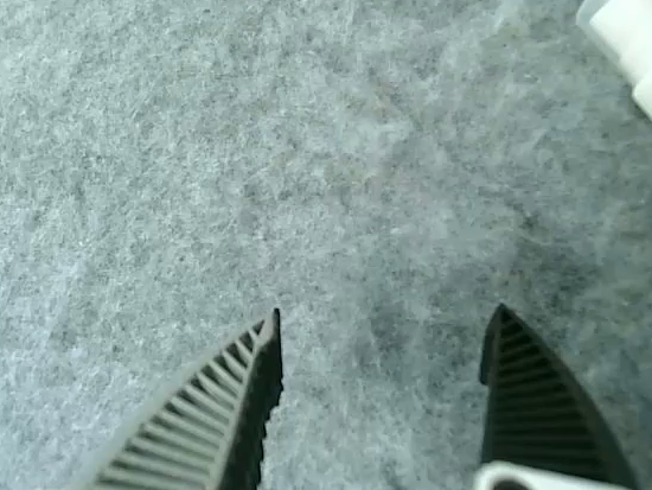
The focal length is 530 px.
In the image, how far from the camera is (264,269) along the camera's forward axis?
0.16m

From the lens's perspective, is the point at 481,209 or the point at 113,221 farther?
the point at 113,221

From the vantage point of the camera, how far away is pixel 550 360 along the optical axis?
10.6cm

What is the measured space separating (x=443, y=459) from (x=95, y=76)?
174mm

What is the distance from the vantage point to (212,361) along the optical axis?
0.11 meters

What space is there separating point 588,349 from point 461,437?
0.04 meters

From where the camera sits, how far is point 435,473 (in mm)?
136

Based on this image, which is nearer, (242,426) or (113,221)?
(242,426)

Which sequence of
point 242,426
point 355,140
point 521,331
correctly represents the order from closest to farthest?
1. point 242,426
2. point 521,331
3. point 355,140

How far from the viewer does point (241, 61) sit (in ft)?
0.58

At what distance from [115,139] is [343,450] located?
0.13 meters

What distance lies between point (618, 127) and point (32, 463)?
201mm

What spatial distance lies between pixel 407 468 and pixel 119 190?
0.420 ft

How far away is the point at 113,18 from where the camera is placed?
20.1 cm

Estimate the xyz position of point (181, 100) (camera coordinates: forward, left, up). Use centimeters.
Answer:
(18.3, 4.9, 4.9)

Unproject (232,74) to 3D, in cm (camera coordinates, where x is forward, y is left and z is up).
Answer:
(17.8, 3.1, 5.6)

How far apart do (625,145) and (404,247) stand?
0.06 metres

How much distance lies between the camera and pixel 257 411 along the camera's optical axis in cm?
10.2

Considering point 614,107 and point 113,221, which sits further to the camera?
point 113,221

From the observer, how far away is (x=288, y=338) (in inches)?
6.10

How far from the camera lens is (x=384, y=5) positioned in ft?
0.54

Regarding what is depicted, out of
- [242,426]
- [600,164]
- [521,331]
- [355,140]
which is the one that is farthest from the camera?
[355,140]

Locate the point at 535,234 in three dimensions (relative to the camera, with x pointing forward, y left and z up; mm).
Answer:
(139, -54, 3)
